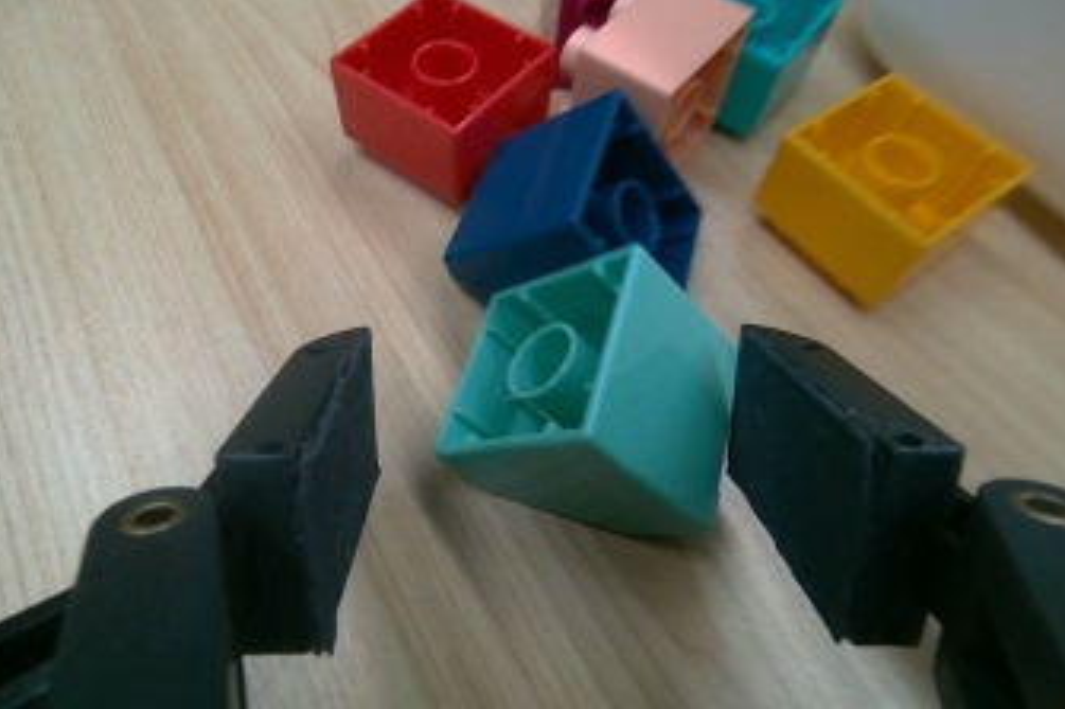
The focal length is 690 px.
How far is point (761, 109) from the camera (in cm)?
14.5
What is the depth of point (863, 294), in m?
0.128
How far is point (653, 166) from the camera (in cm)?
12.2
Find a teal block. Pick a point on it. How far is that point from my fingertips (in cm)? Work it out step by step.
Where the fingertips would meet: at (552, 368), depth ≈ 11.2 cm
Teal block: at (586, 427), depth ≈ 7.4 cm
Ahead = object depth − fingertip depth = 7.4 − 11.2 = -3.8 cm
Right of the fingertips ≈ 0.1 cm
Down from the fingertips ≈ 0.4 cm
Straight-line distance = √(ahead² + right² + down²) = √((-3.8)² + 0.1² + 0.4²) = 3.8 cm
